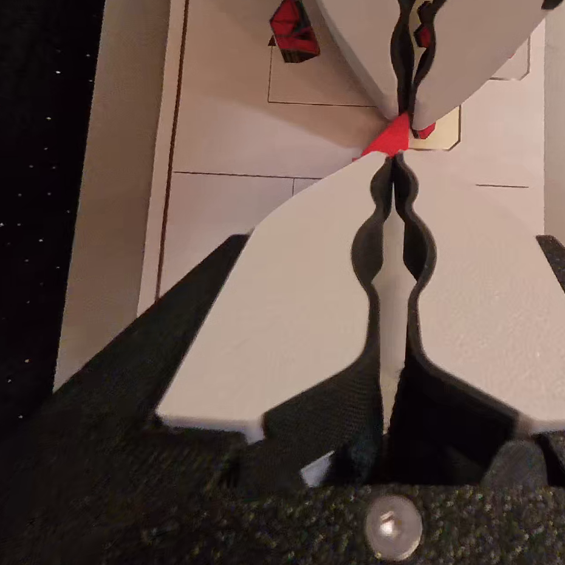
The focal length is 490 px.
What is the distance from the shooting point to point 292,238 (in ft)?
0.317

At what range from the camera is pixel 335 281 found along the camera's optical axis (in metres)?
0.086

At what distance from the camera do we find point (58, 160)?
187 millimetres

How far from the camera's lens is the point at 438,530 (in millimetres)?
53

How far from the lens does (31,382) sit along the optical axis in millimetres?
203

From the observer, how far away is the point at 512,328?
0.239ft

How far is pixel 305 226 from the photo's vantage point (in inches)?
3.90

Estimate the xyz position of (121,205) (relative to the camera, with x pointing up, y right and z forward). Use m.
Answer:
(0.027, -0.050, 0.174)

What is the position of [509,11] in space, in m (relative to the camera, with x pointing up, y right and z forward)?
(0.062, 0.052, 0.096)

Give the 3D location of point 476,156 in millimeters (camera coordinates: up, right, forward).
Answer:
(40, 62, 143)

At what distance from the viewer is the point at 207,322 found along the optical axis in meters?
0.084

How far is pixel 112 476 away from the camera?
0.069 meters
